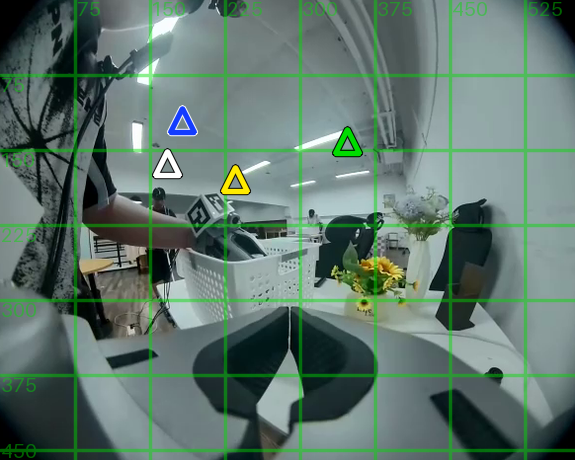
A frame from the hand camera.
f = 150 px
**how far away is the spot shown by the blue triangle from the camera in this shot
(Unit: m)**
2.61 m.

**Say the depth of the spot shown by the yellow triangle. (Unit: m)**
5.16 m.

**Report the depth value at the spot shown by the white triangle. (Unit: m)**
3.71 m.

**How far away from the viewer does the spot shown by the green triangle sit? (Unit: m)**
3.64 m.

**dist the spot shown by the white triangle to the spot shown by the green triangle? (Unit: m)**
5.43 m.

